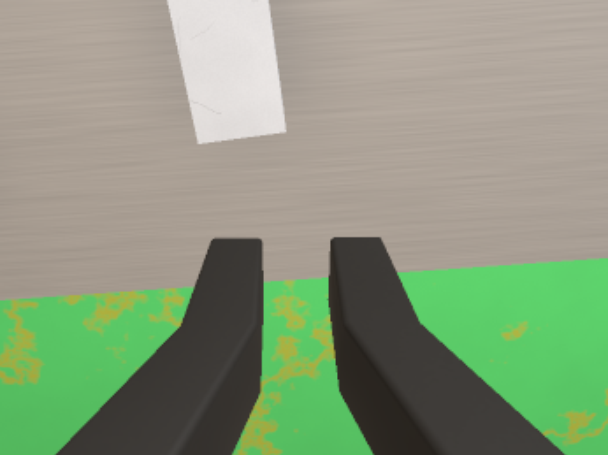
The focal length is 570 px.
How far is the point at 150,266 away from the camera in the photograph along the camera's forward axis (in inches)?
11.14

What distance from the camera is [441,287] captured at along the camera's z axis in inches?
12.02

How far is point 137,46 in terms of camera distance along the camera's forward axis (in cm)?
22.6

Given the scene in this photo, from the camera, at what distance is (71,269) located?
0.281 meters

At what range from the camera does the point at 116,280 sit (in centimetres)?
28.6

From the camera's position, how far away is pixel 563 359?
1.110 ft

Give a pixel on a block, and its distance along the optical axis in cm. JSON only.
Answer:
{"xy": [227, 50], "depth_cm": 20.2}

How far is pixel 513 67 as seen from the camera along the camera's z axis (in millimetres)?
243
